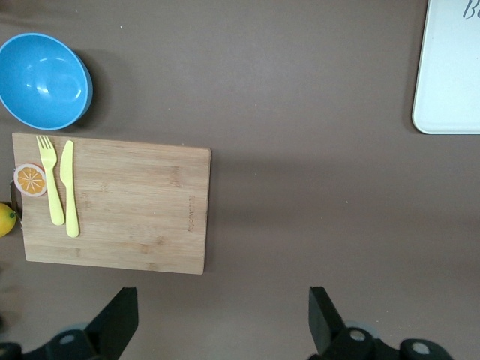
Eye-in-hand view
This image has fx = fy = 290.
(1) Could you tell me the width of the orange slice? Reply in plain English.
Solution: The orange slice is roughly 2.1 inches across.
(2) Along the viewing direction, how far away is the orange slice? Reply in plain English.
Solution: In this image, the depth of the orange slice is roughly 19.2 inches.
